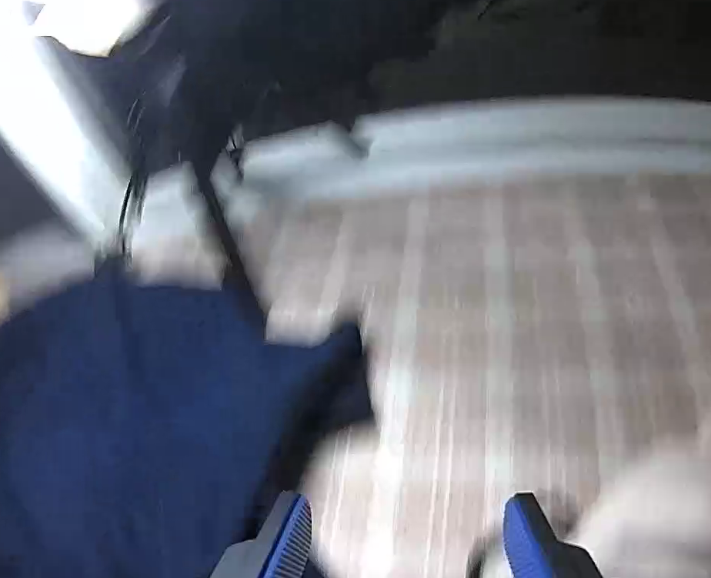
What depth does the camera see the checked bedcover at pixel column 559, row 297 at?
approximately 22.3 cm
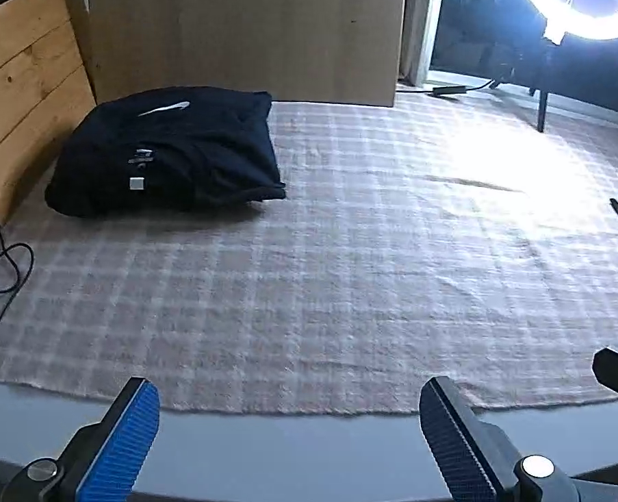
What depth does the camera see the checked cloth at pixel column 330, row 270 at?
approximately 43.0 cm
